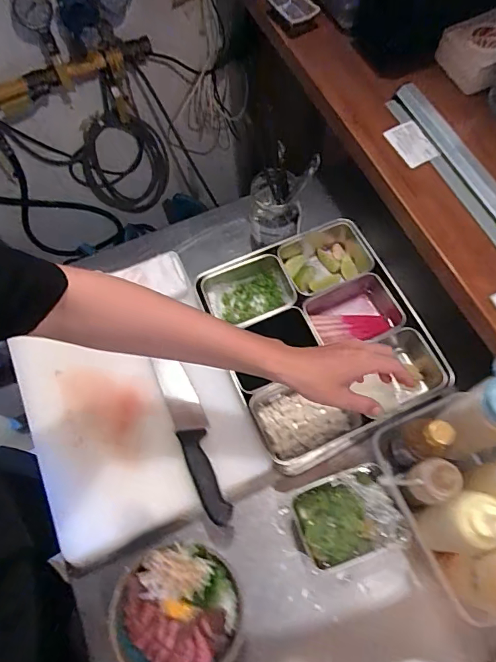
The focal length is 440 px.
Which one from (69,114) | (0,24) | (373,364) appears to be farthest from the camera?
(69,114)

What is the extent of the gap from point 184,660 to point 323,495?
0.26m

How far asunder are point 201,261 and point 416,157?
404 millimetres

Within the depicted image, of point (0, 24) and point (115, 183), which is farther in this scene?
point (115, 183)

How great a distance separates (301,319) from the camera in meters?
0.69

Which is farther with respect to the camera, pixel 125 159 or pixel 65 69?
pixel 125 159

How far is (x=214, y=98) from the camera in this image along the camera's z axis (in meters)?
1.23

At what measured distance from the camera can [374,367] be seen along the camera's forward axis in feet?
1.63

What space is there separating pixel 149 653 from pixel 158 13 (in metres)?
1.23

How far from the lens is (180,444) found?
616 millimetres

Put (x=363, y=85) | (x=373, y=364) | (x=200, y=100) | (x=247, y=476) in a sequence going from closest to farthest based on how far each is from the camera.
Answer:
(x=373, y=364) < (x=247, y=476) < (x=363, y=85) < (x=200, y=100)

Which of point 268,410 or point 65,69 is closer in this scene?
point 268,410

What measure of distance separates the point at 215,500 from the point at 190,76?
99.4 cm

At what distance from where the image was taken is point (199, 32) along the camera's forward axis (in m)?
1.08

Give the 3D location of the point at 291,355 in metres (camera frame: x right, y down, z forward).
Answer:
(0.049, 0.029, 0.493)

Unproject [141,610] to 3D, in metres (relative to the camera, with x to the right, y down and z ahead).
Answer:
(-0.134, 0.351, 0.537)

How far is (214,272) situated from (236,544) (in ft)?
1.38

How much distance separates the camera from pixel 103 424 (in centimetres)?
65.9

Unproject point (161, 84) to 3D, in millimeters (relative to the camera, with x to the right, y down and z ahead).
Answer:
(-208, -595, 1128)

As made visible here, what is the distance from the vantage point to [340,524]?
58.2 centimetres

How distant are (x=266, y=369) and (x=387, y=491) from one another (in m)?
0.25

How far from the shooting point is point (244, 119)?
125.0 centimetres

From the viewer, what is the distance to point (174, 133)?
4.013ft
